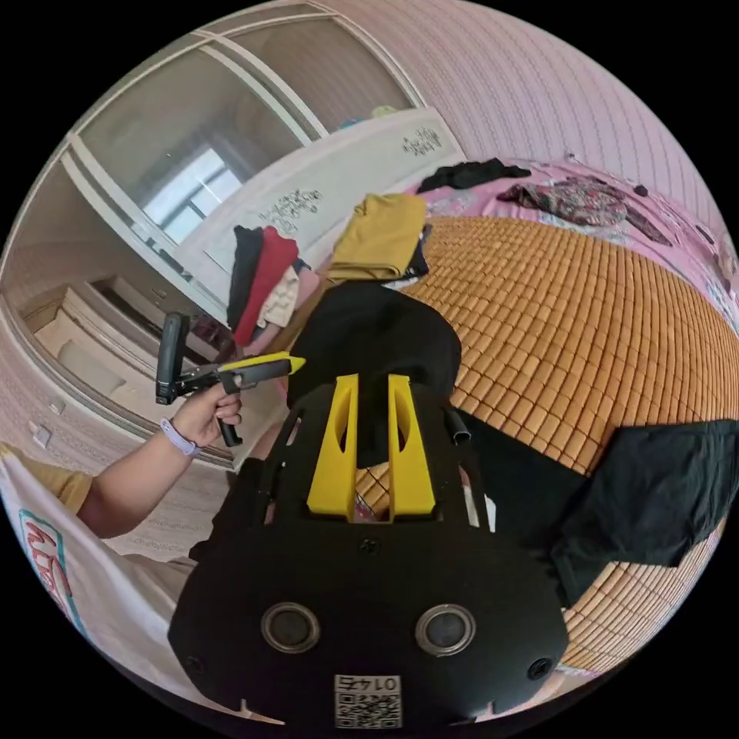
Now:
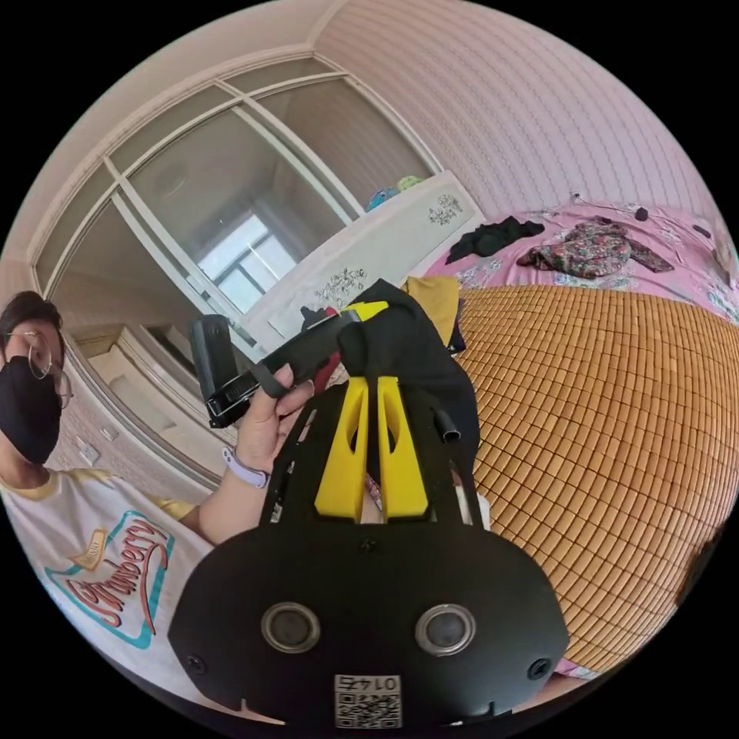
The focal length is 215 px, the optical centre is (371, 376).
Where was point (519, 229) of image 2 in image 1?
[503, 170]
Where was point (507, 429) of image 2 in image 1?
[476, 368]
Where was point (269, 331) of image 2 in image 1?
[205, 261]
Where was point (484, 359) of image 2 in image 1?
[450, 286]
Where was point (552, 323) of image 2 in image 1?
[534, 257]
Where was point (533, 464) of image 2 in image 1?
[508, 415]
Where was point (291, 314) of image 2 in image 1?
[228, 240]
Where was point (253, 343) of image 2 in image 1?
[189, 278]
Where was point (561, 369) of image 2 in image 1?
[544, 305]
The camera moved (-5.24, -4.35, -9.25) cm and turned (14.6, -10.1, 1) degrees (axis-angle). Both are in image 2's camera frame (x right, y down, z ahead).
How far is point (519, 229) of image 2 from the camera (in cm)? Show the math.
Match in image 1: (503, 170)
Lens distortion: too large to triangulate
Depth ≈ 80.7 cm
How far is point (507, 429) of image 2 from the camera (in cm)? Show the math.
Match in image 1: (476, 368)
Lens distortion: too large to triangulate
Depth ≈ 36.1 cm
